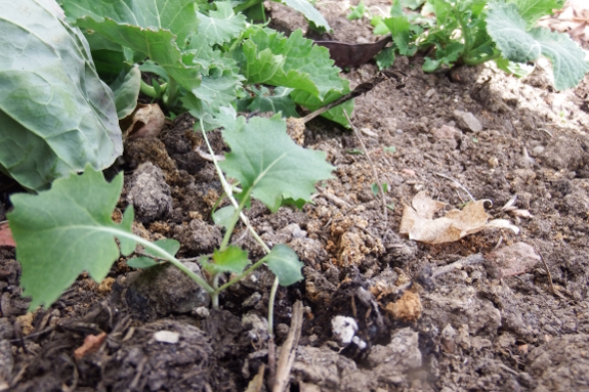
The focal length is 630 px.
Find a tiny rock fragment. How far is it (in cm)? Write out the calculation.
Pixel: (511, 260)
Edge pixels: (487, 266), (537, 254)
Size in pixels = sqrt((537 - 487)^2 + (266 - 254)^2) = 51 px
Actual size ≈ 2.5 cm
Distance = focal length * actual size / size in pixels = 630 * 2.5 / 51 = 30.9 cm
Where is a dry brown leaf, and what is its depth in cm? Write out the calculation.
Pixel: (447, 223)
Edge pixels: (401, 220), (518, 229)
Size in pixels = sqrt((518 - 401)^2 + (229 - 220)^2) = 117 px
Actual size ≈ 6.0 cm
Distance = focal length * actual size / size in pixels = 630 * 6.0 / 117 = 32.3 cm
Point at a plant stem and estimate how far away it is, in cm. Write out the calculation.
Pixel: (230, 192)
Edge pixels: (201, 119), (266, 254)
Size in pixels = sqrt((266 - 201)^2 + (254 - 119)^2) = 150 px
Actual size ≈ 6.7 cm
Distance = focal length * actual size / size in pixels = 630 * 6.7 / 150 = 28.1 cm
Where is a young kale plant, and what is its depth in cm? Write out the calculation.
Pixel: (91, 229)
Edge pixels: (17, 254), (331, 168)
Size in pixels = sqrt((331 - 17)^2 + (254 - 168)^2) = 326 px
Actual size ≈ 11.7 cm
Distance = focal length * actual size / size in pixels = 630 * 11.7 / 326 = 22.6 cm
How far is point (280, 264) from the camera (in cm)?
23.8
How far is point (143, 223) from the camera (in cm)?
29.9
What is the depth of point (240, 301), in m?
0.265
